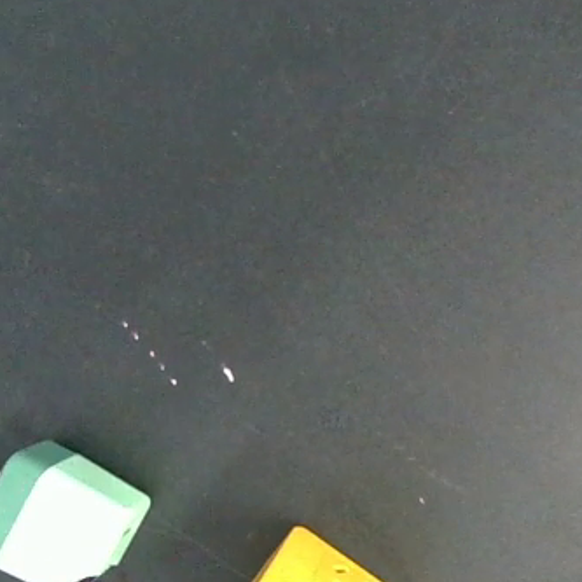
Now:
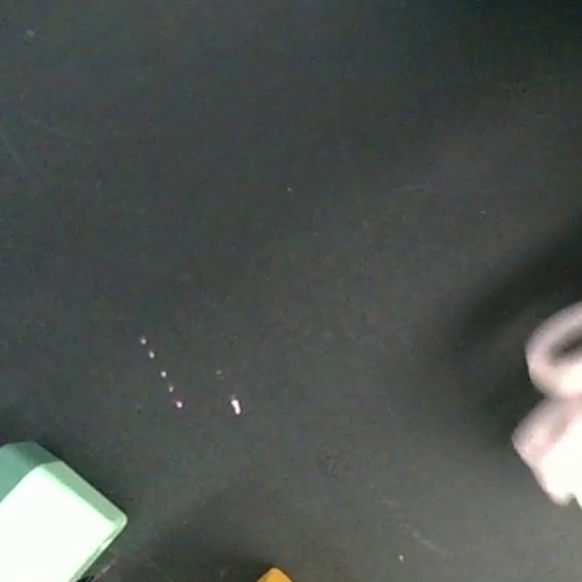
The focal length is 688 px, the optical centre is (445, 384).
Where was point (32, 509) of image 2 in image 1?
[55, 506]
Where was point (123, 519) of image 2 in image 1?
[145, 501]
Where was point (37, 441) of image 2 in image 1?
[53, 439]
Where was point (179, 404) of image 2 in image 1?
[173, 381]
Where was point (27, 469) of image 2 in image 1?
[39, 471]
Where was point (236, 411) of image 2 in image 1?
[230, 379]
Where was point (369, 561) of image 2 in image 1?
[390, 507]
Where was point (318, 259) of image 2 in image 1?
[280, 204]
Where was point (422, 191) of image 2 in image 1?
[377, 103]
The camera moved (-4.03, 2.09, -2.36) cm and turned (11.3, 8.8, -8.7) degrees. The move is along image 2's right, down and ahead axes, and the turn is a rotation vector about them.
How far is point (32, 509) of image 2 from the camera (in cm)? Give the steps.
In image 1: (55, 506)
Lens distortion: small
Without the rotation = (55, 506) rotated by (-11.3, -8.8, 8.7) degrees = (-154, 594)
Disparity in x = -154 − 32 = -186 px
Pixels from centre = -154 − 445 = -599 px
Depth = (focal length × move right − pixels from centre × move ahead) / disparity = (688 × (-4.03) − (-599) × (-2.36)) / (-186) = (-2772.64 − 1413.64) / (-186) = -4186.28 / (-186) = 22.5 cm
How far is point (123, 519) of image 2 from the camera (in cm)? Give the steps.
In image 1: (145, 501)
Lens distortion: small
Without the rotation = (145, 501) rotated by (-11.3, -8.8, 8.7) degrees = (-39, 601)
Disparity in x = -39 − 123 = -162 px
Pixels from centre = -39 − 445 = -484 px
Depth = (focal length × move right − pixels from centre × move ahead) / disparity = (688 × (-4.03) − (-484) × (-2.36)) / (-162) = (-2772.64 − 1142.24) / (-162) = -3914.88 / (-162) = 24.2 cm
